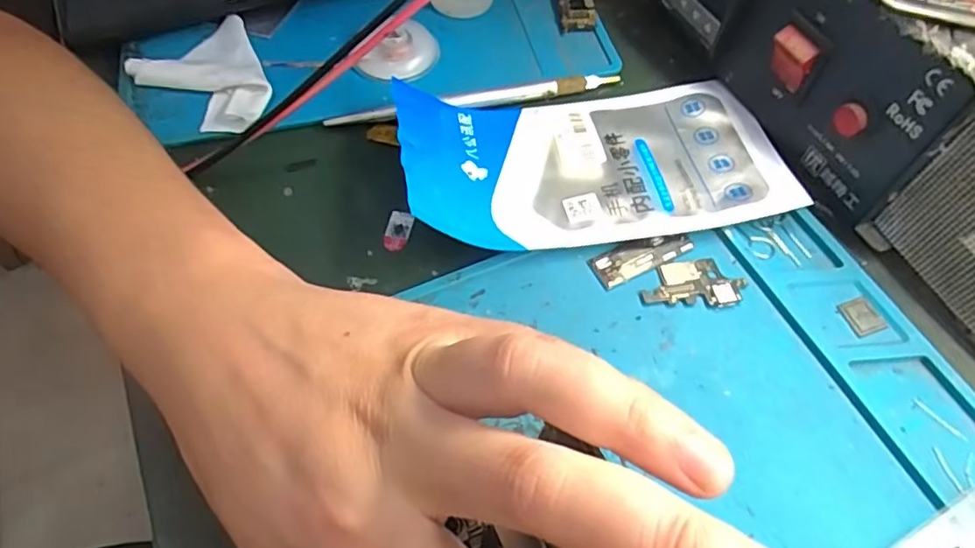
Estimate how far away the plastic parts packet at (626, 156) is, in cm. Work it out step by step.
Endpoints: (401, 164), (788, 166)
Real size ~ 16.8 cm
Size in pixels = sqrt((788 - 401)**2 + (166 - 164)**2) = 387 px
Focal length ~ 610 px
Distance from the camera = focal length * real size / size in pixels = 610 * 16.8 / 387 = 26.5 cm
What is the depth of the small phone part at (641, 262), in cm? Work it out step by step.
Endpoints: (596, 277), (686, 235)
Real size ~ 4.1 cm
Size in pixels = sqrt((686 - 596)**2 + (277 - 235)**2) = 99 px
Distance from the camera = focal length * real size / size in pixels = 610 * 4.1 / 99 = 25.3 cm
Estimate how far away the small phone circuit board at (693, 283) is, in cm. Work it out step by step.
Endpoints: (639, 292), (741, 296)
Real size ~ 4.1 cm
Size in pixels = sqrt((741 - 639)**2 + (296 - 292)**2) = 102 px
Distance from the camera = focal length * real size / size in pixels = 610 * 4.1 / 102 = 24.5 cm
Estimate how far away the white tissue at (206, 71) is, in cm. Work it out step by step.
Endpoints: (124, 70), (243, 20)
Real size ~ 6.3 cm
Size in pixels = sqrt((243 - 124)**2 + (70 - 20)**2) = 129 px
Distance from the camera = focal length * real size / size in pixels = 610 * 6.3 / 129 = 29.8 cm
